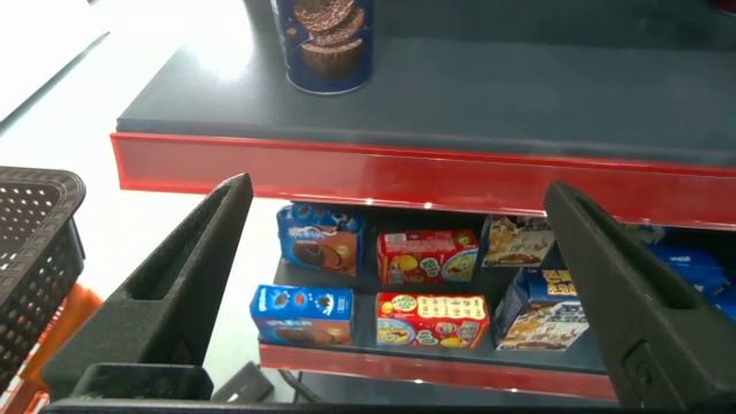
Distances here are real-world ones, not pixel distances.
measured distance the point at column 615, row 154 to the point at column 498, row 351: 344 mm
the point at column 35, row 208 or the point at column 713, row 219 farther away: the point at column 35, row 208
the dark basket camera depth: 239 mm
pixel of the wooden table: no wooden table visible
